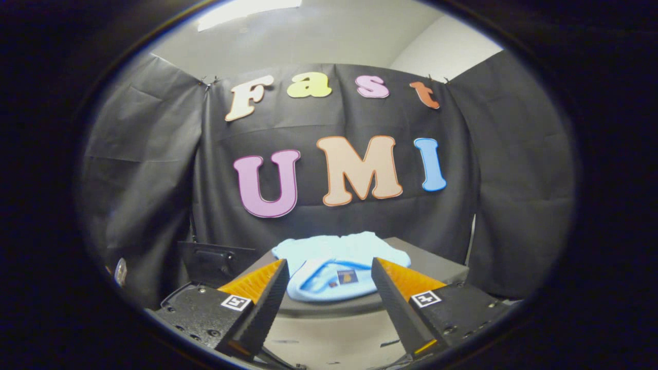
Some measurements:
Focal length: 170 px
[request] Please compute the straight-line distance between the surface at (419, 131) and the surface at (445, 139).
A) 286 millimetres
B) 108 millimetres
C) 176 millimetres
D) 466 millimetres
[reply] C) 176 millimetres
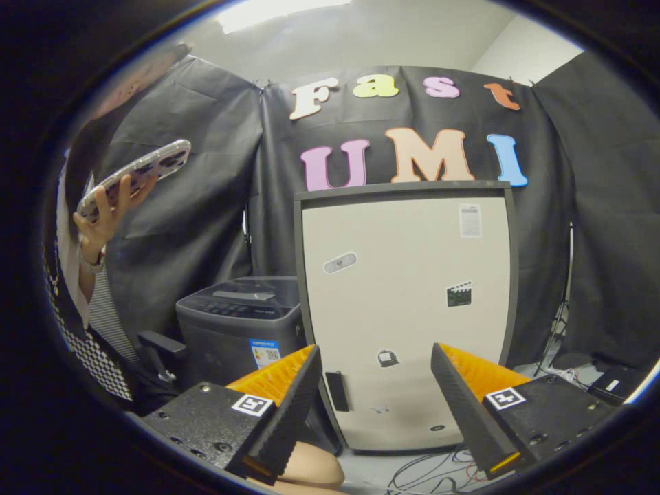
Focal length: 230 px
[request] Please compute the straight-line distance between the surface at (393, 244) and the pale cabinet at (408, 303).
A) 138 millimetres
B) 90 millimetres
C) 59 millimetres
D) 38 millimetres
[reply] B) 90 millimetres
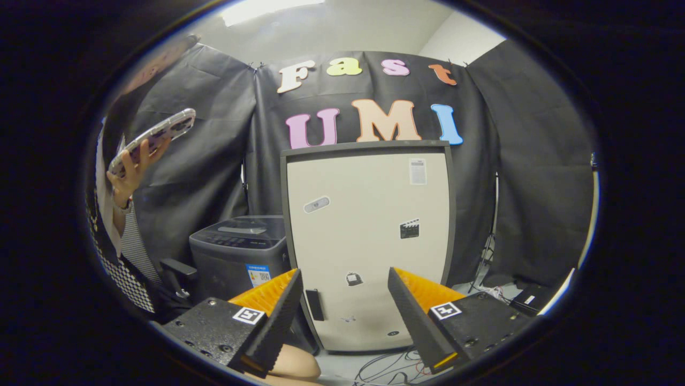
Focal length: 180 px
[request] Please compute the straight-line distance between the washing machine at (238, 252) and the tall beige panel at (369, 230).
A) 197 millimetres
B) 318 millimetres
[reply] B) 318 millimetres
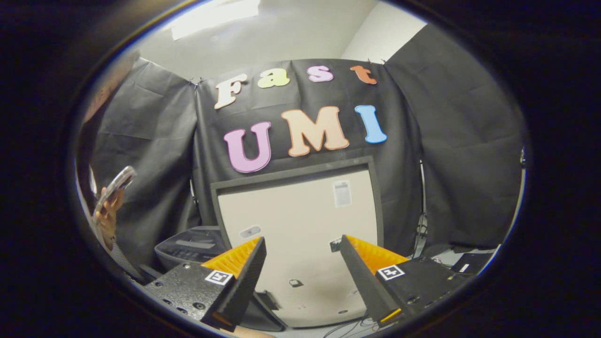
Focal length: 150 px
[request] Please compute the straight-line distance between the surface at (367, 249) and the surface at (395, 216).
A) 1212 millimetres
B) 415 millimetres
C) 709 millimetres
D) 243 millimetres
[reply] C) 709 millimetres
